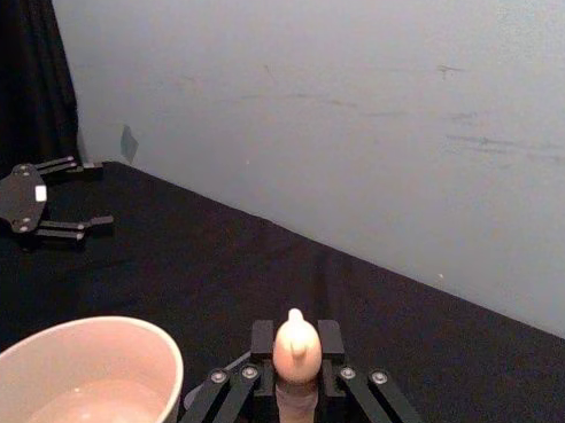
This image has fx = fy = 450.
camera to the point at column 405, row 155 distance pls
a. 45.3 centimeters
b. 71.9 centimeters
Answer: a
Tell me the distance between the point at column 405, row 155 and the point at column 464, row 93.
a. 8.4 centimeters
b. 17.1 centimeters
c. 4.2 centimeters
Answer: a
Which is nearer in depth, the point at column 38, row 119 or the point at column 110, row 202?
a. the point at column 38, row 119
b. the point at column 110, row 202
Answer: b
